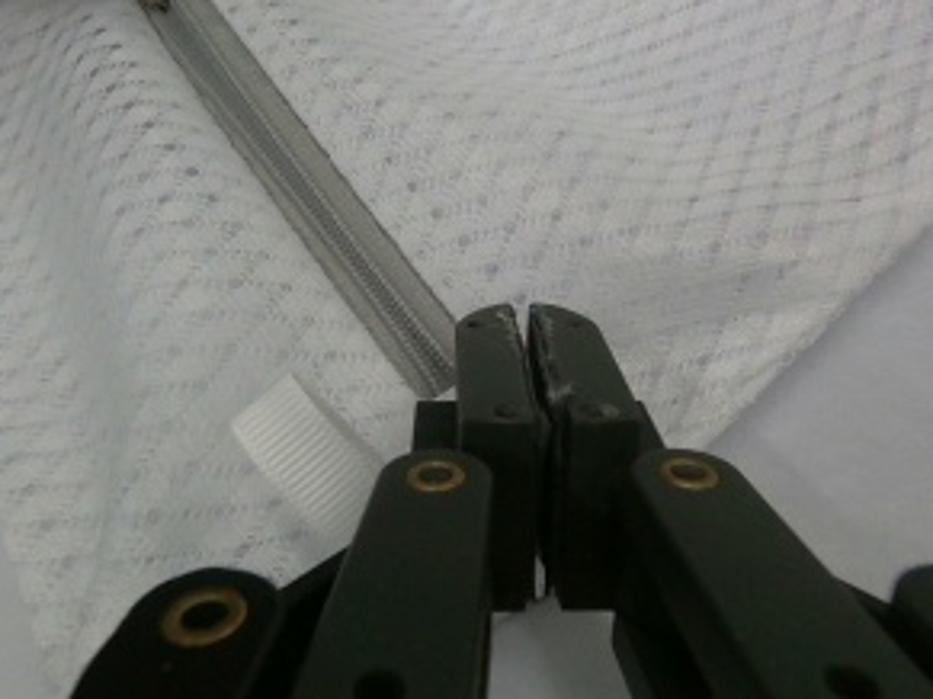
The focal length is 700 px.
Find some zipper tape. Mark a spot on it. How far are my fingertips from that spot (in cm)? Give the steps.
Where the fingertips would meet: pixel (534, 399), depth ≈ 11.2 cm
Zipper tape: pixel (421, 354), depth ≈ 10.6 cm
Forward = object depth - fingertip depth = 10.6 - 11.2 = -0.6 cm
Right of the fingertips ≈ -1.8 cm
Down from the fingertips ≈ -0.7 cm
Total distance = sqrt(forward^2 + right^2 + down^2) = sqrt((-0.6)^2 + (-1.8)^2 + (-0.7)^2) = 2.0 cm
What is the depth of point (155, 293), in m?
0.116
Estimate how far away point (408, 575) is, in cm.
5.7
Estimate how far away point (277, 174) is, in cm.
13.4
